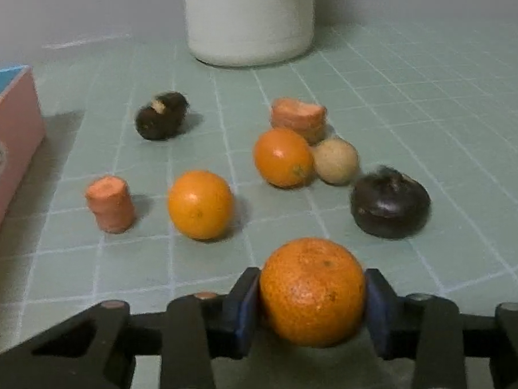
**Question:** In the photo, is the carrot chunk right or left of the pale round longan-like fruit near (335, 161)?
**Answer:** left

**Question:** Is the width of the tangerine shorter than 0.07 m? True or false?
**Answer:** True.

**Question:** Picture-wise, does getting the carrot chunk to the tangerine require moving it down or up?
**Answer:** down

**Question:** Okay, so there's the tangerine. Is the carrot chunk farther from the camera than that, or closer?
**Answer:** farther

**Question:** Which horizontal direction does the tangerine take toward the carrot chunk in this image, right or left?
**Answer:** left

